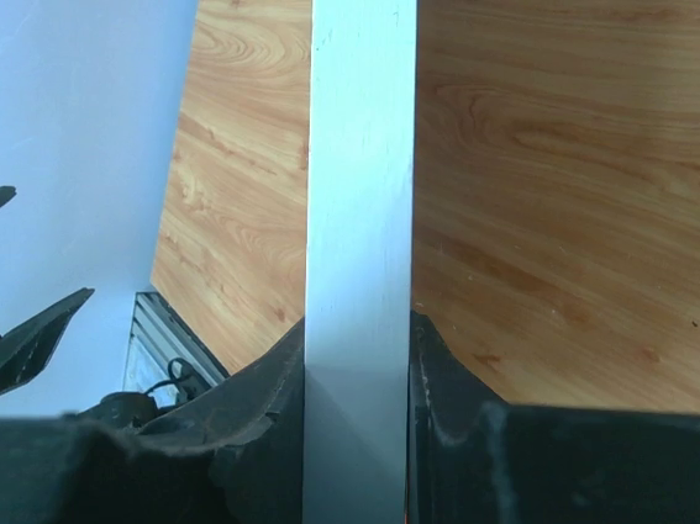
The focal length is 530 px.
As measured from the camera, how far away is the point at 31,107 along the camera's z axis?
0.70 meters

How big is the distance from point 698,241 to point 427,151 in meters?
0.21

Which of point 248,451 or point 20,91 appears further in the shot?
point 20,91

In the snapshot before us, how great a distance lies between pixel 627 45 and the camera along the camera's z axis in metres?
0.30

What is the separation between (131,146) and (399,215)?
779mm

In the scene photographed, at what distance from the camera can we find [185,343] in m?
0.75

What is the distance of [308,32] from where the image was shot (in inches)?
21.16

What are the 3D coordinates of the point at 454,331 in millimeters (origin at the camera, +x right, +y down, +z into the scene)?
(79, 52, 395)

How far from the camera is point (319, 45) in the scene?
0.337 ft

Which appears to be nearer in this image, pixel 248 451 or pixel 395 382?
pixel 248 451

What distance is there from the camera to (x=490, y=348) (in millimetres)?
371

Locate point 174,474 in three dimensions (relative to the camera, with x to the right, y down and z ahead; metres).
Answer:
(-0.016, 0.019, 0.048)

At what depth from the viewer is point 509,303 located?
1.183ft

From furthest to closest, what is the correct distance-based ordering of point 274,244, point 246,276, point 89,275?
point 89,275 > point 246,276 > point 274,244

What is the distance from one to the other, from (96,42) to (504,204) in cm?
62.1

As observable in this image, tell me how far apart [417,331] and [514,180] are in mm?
264

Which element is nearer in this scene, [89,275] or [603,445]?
[603,445]

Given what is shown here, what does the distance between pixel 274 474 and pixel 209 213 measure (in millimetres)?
639

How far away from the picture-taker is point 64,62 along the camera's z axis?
2.311 ft

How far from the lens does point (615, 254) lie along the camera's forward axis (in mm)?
305

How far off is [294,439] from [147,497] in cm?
6.0

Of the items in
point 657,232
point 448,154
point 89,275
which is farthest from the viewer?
point 89,275

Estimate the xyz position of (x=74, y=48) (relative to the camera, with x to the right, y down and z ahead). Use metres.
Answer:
(-0.358, -0.278, 0.705)
